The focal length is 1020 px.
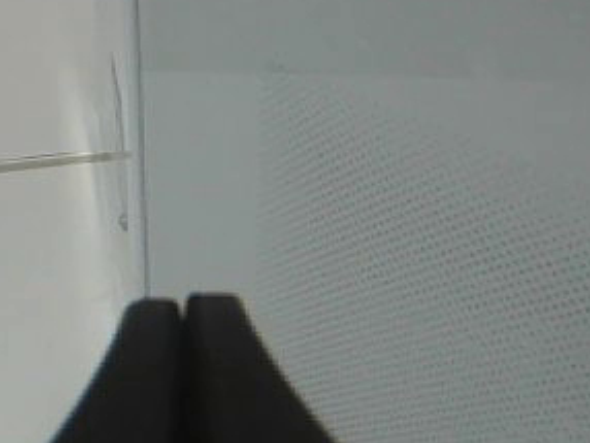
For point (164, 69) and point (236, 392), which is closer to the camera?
point (236, 392)

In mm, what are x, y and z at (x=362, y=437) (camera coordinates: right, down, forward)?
(17, 57, 283)

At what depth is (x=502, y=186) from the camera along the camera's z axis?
0.698 feet

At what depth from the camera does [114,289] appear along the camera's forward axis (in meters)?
0.474

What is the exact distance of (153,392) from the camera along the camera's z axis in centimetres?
9.5

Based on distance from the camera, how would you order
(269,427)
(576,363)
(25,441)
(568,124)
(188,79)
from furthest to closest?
1. (25,441)
2. (188,79)
3. (576,363)
4. (568,124)
5. (269,427)

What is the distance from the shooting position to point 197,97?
0.842 feet

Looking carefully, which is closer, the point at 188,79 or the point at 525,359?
the point at 525,359

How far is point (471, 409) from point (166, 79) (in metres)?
0.109

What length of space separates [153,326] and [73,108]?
1.659ft

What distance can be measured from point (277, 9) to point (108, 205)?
31.6 centimetres

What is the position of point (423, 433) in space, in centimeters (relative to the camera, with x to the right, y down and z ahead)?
(3.1, 5.2, 26.6)

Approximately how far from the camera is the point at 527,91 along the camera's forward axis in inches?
7.74

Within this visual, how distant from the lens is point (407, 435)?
0.270 metres

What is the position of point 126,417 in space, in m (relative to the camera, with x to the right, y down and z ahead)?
(-0.015, 0.017, 0.091)

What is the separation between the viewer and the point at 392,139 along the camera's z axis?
22.4 centimetres

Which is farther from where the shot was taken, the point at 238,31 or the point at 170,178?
the point at 170,178

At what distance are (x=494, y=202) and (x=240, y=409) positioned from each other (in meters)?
0.133

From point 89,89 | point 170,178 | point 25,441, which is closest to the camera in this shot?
point 170,178

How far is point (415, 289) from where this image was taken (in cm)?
24.3

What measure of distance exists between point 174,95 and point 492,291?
0.093m

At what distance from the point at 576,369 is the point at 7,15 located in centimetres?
55.6

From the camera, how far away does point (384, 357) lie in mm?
262
